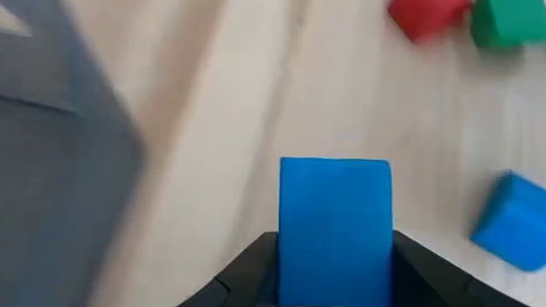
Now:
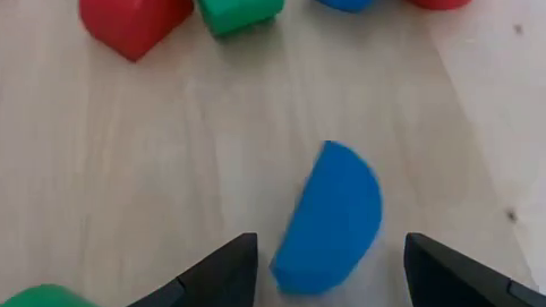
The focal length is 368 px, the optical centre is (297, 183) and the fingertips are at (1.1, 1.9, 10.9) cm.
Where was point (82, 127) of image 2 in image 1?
[371, 79]
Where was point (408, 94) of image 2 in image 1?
out of view
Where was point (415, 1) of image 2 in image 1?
out of view
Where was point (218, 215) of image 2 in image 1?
[453, 171]
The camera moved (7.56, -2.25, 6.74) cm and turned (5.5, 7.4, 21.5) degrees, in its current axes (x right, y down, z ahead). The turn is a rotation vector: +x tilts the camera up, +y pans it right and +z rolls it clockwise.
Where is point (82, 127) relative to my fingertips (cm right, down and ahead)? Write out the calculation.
In image 1: (371, 79)
Lens distortion: small
Without the rotation = (371, 79) rotated by (-5.5, -7.4, -21.5) degrees = (287, 106)
Parallax in x = 287 - 82 = 205 px
Pixels from centre = 287 - 297 = -10 px
Depth = (focal length * move right - pixels from centre * move ahead) / parallax = (368 * 7.56 - (-10) * 6.74) / 205 = (2782.08 - (-67.4)) / 205 = 2849.48 / 205 = 13.9 cm
Right of the camera = (x - centre x) * depth / focal length = (82 - 297) * 13.9 / 368 = -8.1 cm
Down from the camera = (y - centre y) * depth / focal length = (127 - 183) * 13.9 / 368 = -2.1 cm
Offset = (right, down, depth) - fingertips = (-8.1, -2.1, 13.9) - (1.1, 1.9, 10.9) = (-9.2, -4.0, 3.0) cm
Would the fingertips close on that exact spot? no
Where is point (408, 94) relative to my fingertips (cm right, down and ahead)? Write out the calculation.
In image 1: out of view, so can't triangulate
Depth by eye ~ 14.0 cm
Right of the camera = (x - centre x) * depth / focal length = (408 - 297) * 14.0 / 368 = 4.2 cm
Down from the camera = (y - centre y) * depth / focal length = (94 - 183) * 14.0 / 368 = -3.4 cm
Offset = (right, down, depth) - fingertips = (4.2, -3.4, 14.0) - (1.1, 1.9, 10.9) = (3.1, -5.3, 3.1) cm
Would the fingertips close on that exact spot? no
